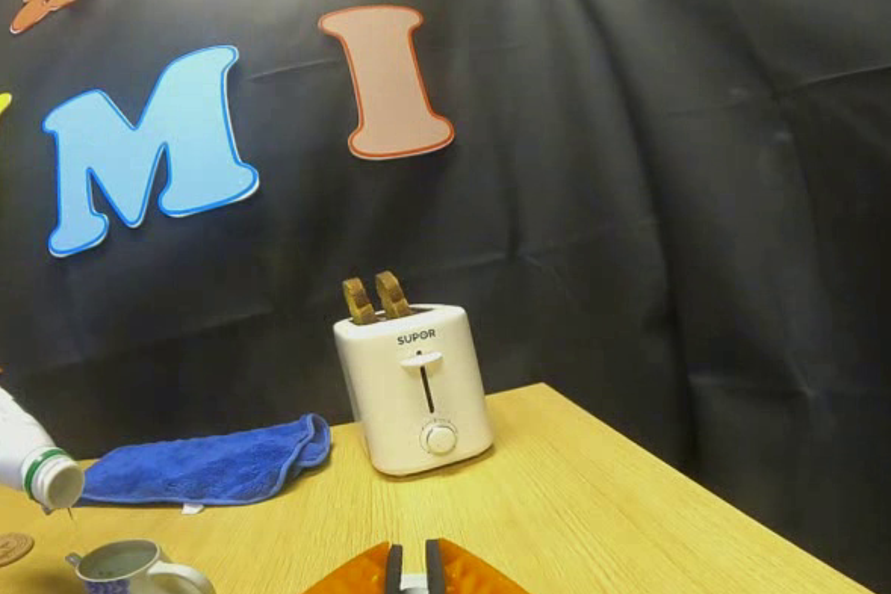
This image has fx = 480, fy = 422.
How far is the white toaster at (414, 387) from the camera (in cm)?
46.2
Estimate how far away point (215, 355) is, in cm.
66.4
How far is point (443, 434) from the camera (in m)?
0.438
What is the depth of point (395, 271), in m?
0.695
